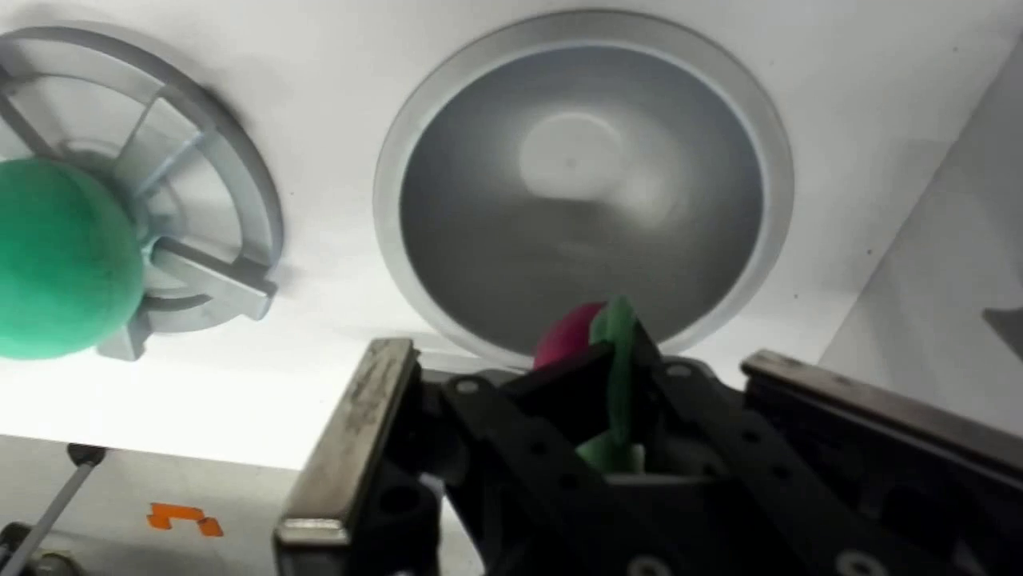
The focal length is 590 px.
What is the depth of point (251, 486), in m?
1.507
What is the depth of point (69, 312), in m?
0.189
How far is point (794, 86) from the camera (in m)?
0.195
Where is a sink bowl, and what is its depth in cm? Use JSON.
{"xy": [583, 248], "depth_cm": 25.2}
